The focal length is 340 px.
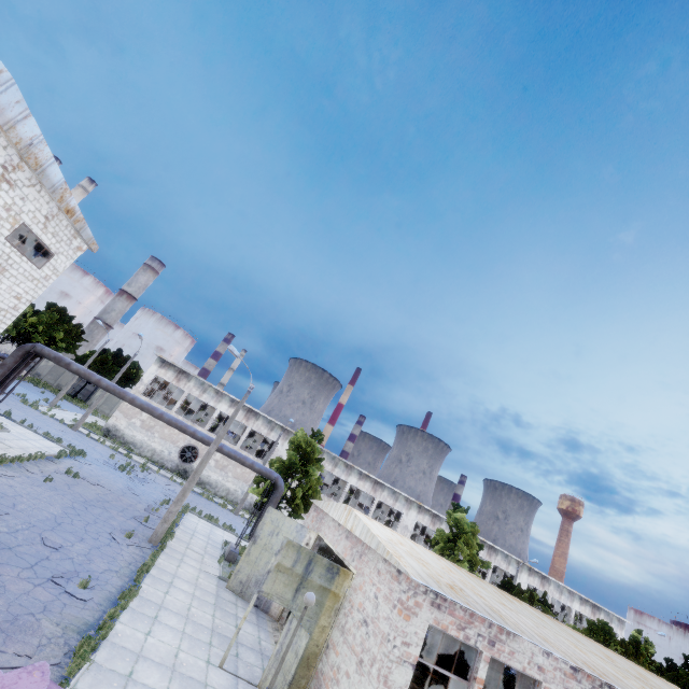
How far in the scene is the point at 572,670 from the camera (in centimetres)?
951

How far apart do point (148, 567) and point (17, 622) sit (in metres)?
6.03

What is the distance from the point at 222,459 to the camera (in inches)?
1526

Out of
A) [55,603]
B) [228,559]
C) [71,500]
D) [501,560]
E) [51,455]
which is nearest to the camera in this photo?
[55,603]

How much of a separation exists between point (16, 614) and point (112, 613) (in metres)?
2.39

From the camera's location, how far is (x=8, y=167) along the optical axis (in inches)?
515

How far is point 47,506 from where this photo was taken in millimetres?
14688

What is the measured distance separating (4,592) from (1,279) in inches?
523

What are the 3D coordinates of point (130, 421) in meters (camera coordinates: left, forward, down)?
(23.01, 37.09, 8.29)

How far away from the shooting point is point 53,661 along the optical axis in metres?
7.61

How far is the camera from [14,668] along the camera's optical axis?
7020 mm

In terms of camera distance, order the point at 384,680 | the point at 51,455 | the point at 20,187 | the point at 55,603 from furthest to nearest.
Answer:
the point at 51,455, the point at 20,187, the point at 55,603, the point at 384,680

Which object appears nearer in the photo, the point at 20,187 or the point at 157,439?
the point at 20,187

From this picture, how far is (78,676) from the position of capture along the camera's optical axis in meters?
7.48

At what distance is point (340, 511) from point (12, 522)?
39.3 feet

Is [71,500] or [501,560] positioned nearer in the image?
[71,500]

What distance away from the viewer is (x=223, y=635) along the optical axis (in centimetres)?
1230

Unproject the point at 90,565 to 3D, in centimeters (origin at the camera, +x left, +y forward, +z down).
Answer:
(892, 1212, 778)

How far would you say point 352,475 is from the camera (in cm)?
4253

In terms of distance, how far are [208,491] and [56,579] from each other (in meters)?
29.0

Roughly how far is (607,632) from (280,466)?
31.8 meters

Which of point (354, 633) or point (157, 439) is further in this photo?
point (157, 439)

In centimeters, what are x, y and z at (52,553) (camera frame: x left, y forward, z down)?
(982, 1158, 704)
